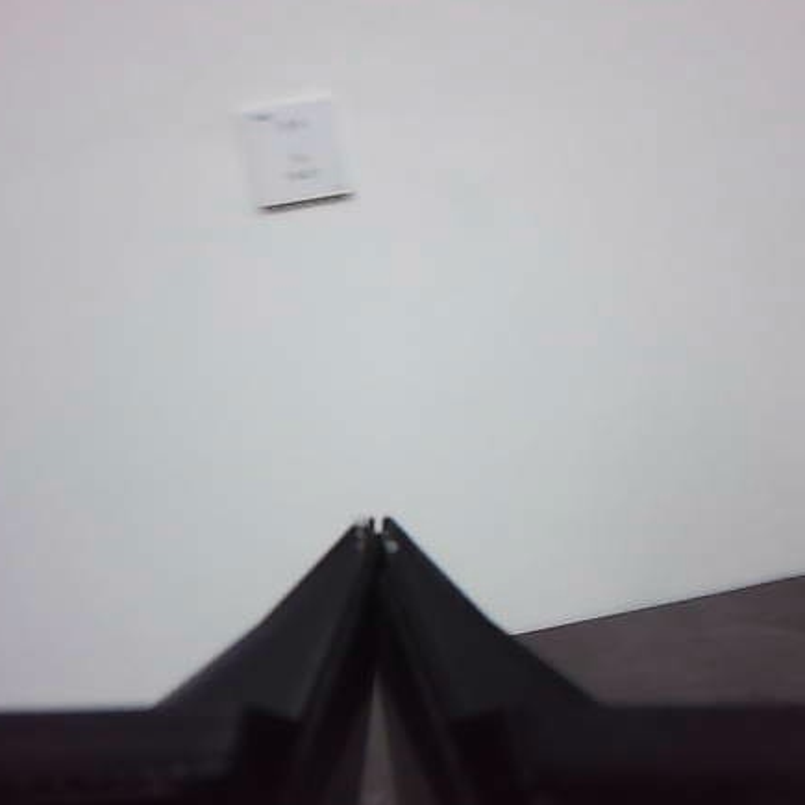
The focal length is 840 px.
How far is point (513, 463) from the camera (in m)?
0.808
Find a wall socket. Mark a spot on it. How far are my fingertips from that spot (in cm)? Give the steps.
Where the fingertips would meet: pixel (374, 546), depth ≈ 13.3 cm
Wall socket: pixel (298, 150), depth ≈ 78.3 cm
Forward = object depth - fingertip depth = 78.3 - 13.3 = 65.0 cm
Right of the fingertips ≈ -7.0 cm
Down from the fingertips ≈ -23.8 cm
Total distance = √(forward² + right² + down²) = √(65.0² + (-7.0)² + (-23.8)²) = 69.6 cm
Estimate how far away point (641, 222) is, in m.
0.807
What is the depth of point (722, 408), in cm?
81.9
